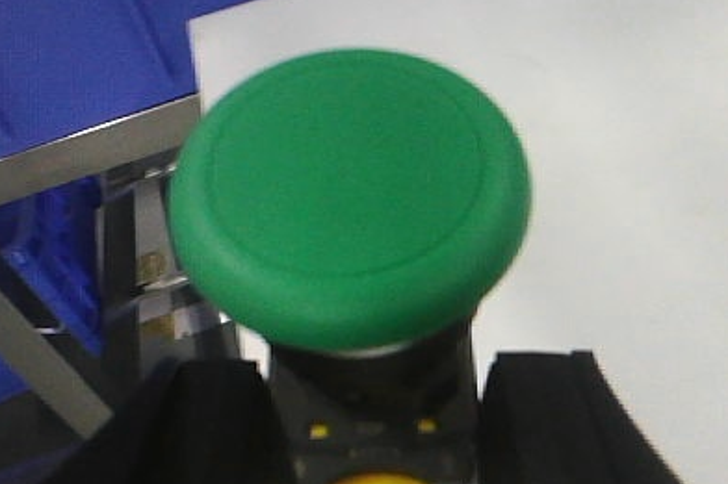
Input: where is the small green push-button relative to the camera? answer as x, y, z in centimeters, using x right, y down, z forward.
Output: (-0.2, 0.0, 9.2)
